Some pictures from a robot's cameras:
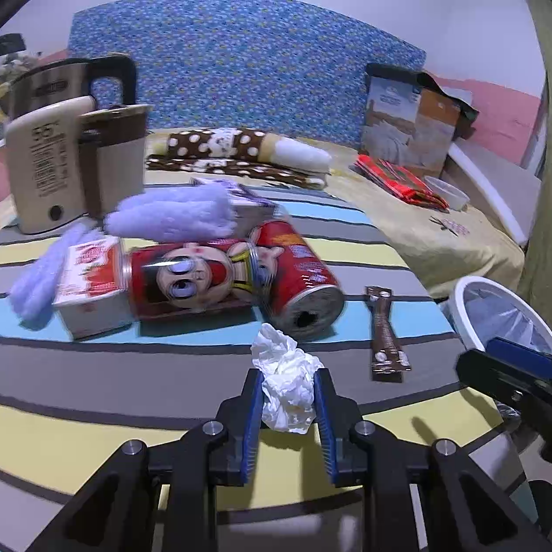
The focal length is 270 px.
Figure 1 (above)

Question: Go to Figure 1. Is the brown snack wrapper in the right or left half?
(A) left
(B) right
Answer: B

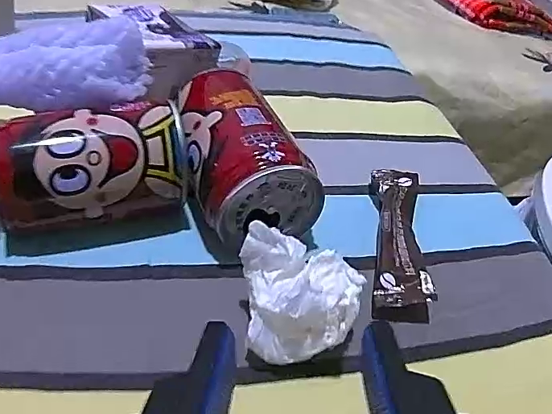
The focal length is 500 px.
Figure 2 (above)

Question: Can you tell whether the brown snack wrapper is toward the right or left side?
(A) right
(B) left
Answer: A

